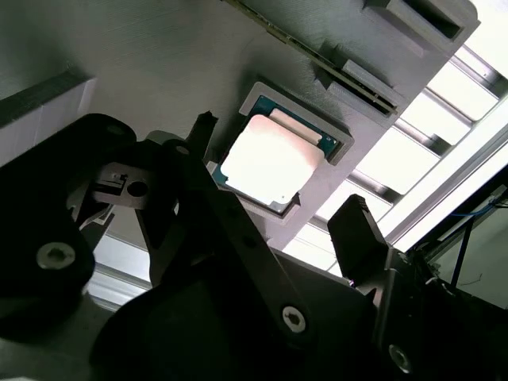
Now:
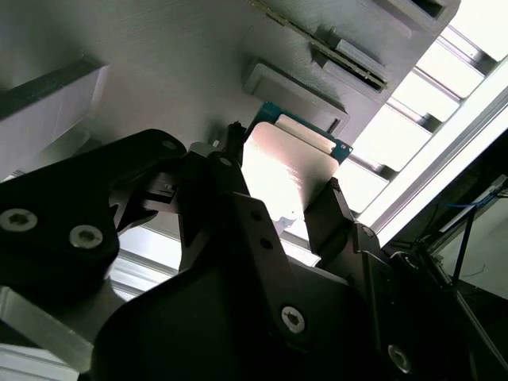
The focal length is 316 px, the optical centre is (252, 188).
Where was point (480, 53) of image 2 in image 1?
[494, 74]
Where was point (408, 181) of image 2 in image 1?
[414, 204]
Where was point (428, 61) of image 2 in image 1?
[438, 80]
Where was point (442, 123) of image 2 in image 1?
[452, 146]
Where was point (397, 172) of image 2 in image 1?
[402, 195]
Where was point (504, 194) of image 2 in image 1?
[503, 205]
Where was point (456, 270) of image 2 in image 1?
[453, 278]
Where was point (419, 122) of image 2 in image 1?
[426, 144]
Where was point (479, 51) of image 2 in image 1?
[493, 72]
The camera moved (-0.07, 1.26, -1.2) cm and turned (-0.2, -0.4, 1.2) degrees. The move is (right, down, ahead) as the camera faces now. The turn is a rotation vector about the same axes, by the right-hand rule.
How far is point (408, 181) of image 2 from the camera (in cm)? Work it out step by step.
Match in image 1: (414, 204)
Lens distortion: small
Corrected for the turn = (414, 204) rotated by (0.2, 0.4, -1.2) degrees = (417, 200)
Shift in y = 200 − 181 = 19 px
Pixels from centre = 200 − 188 = 12 px
Depth = (focal length × move down − pixels from centre × move ahead) ÷ shift = (316 × 1.26 − 12 × (-1.2)) ÷ 19 = (398.16 − (-14.4)) ÷ 19 = 412.56 ÷ 19 = 21.7 cm
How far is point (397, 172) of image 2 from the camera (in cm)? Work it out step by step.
Match in image 1: (402, 195)
Lens distortion: small
Corrected for the turn = (402, 195) rotated by (0.2, 0.4, -1.2) degrees = (405, 191)
Shift in y = 191 − 172 = 19 px
Pixels from centre = 191 − 188 = 3 px
Depth = (focal length × move down − pixels from centre × move ahead) ÷ shift = (316 × 1.26 − 3 × (-1.2)) ÷ 19 = (398.16 − (-3.6)) ÷ 19 = 401.76 ÷ 19 = 21.1 cm
